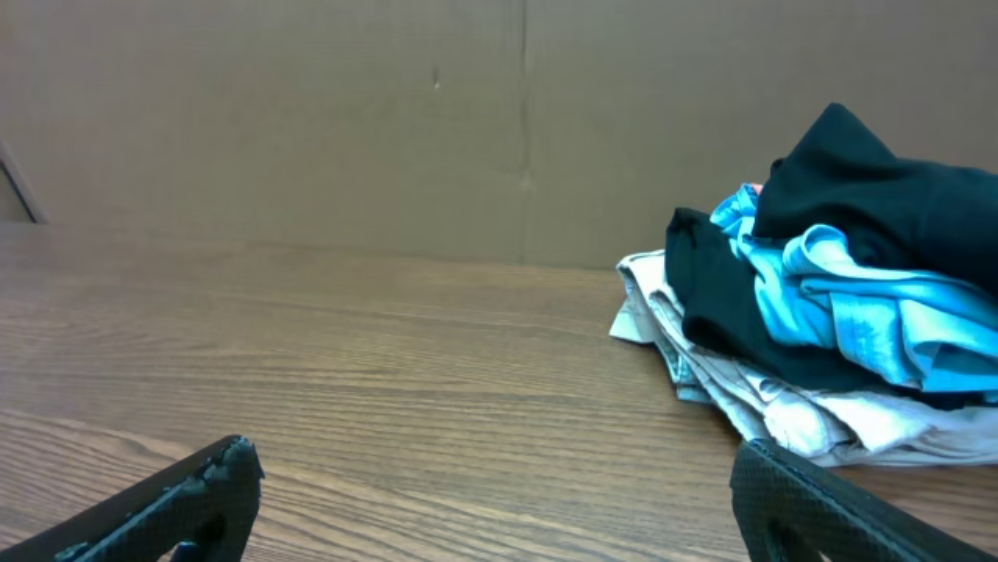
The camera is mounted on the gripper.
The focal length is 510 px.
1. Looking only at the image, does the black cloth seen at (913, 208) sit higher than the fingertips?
Yes.
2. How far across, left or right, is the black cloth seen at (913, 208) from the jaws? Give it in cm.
My estimate is 24.4 centimeters to the right.
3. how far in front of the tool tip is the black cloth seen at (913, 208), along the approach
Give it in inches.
It's 8.5 inches.
